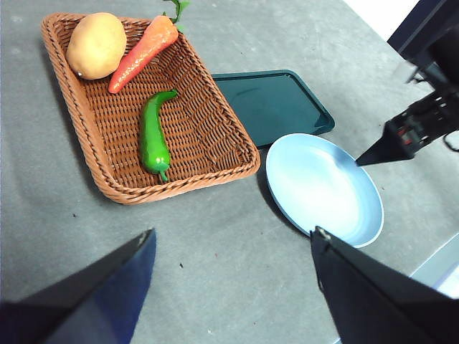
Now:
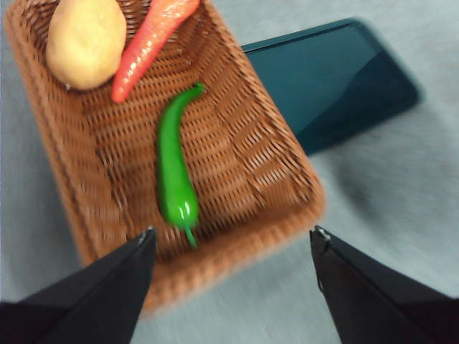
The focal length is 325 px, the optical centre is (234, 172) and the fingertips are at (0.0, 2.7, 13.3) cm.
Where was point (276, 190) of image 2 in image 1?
[226, 159]
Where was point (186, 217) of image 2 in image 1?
[161, 164]
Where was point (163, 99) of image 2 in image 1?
[145, 96]
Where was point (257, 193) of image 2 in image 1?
[212, 163]
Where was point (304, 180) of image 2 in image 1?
[246, 148]
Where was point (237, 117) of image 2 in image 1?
[200, 111]
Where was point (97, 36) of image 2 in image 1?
[108, 42]
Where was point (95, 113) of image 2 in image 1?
[94, 97]
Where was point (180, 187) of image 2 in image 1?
[158, 144]
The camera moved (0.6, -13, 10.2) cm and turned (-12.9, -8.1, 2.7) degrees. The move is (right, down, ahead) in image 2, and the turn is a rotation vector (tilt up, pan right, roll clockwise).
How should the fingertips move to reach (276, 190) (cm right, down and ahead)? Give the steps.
In image 1: (226, 159)
Lens distortion: small
Without the rotation = (226, 159) rotated by (12.9, 8.1, -2.7) degrees = (270, 83)
Disparity in y = 83 - 190 = -107 px
Pixels from centre = 83 - 172 = -89 px
Depth = (focal length * move down - pixels from centre * move ahead) / disparity = (325 * (-13) - (-89) * 10.2) / (-107) = (-4225 - (-907.8)) / (-107) = -3317.2 / (-107) = 31.0 cm
Right of the camera = (x - centre x) * depth / focal length = (276 - 234) * 31.0 / 325 = 4.0 cm
Down from the camera = (y - centre y) * depth / focal length = (190 - 172) * 31.0 / 325 = 1.7 cm
From the fingertips = (right, down, depth) - fingertips = (4.0, 1.7, 31.0) - (0.0, 2.7, 13.3) = (4.0, -1.0, 17.7) cm
Would the fingertips close on that exact spot? no
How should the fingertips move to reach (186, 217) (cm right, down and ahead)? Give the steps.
In image 1: (161, 164)
Lens distortion: small
Without the rotation = (161, 164) rotated by (12.9, 8.1, -2.7) degrees = (205, 92)
Disparity in y = 92 - 217 = -125 px
Pixels from centre = 92 - 172 = -80 px
Depth = (focal length * move down - pixels from centre * move ahead) / disparity = (325 * (-13) - (-80) * 10.2) / (-125) = (-4225 - (-816)) / (-125) = -3409 / (-125) = 27.3 cm
Right of the camera = (x - centre x) * depth / focal length = (186 - 234) * 27.3 / 325 = -4.0 cm
Down from the camera = (y - centre y) * depth / focal length = (217 - 172) * 27.3 / 325 = 3.8 cm
From the fingertips = (right, down, depth) - fingertips = (-4.0, 3.8, 27.3) - (0.0, 2.7, 13.3) = (-4.0, 1.1, 14.0) cm
Would the fingertips close on that exact spot? no
